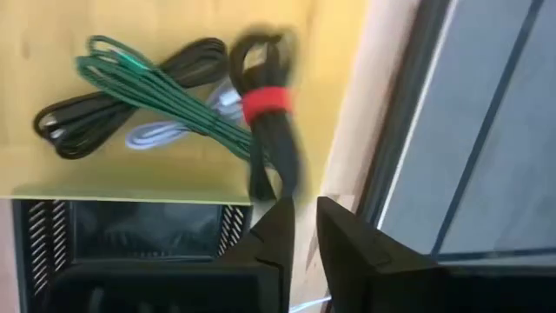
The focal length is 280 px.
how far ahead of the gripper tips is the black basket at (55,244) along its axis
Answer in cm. About 8.0 centimetres
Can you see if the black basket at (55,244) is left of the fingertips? Yes
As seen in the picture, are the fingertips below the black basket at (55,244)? No
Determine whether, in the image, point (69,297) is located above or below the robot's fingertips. Below
